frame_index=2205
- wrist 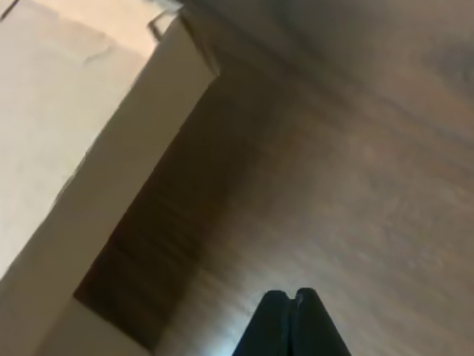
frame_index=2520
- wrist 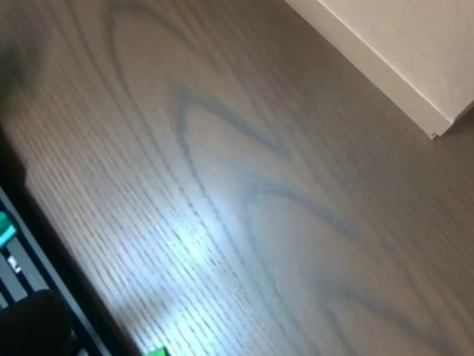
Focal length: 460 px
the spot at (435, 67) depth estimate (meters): 0.236
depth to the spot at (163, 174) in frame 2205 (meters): 0.271
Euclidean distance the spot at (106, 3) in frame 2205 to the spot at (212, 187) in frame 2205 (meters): 0.115
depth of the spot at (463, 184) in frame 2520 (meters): 0.323
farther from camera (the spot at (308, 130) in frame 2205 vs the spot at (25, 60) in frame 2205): spot at (308, 130) in frame 2205
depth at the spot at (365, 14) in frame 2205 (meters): 0.243
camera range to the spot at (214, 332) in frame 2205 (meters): 0.244
